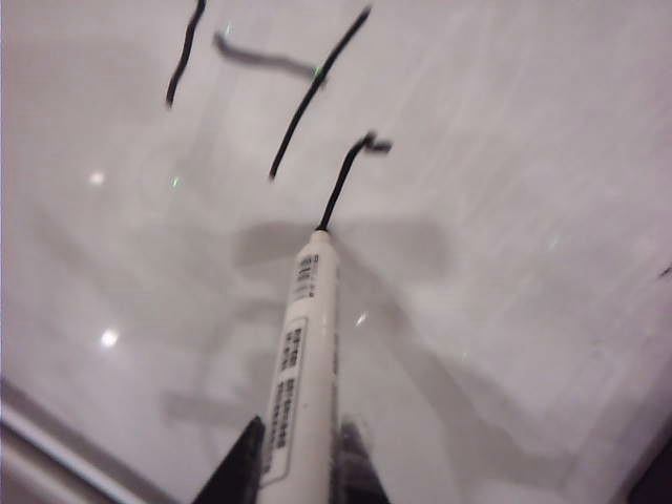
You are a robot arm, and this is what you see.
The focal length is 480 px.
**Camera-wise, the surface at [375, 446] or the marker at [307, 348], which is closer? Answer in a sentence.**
I'd say the marker at [307, 348].

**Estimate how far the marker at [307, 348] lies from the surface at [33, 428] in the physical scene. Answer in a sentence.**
They're about 27.7 cm apart.

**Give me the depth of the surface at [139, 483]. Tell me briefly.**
28.8 cm.

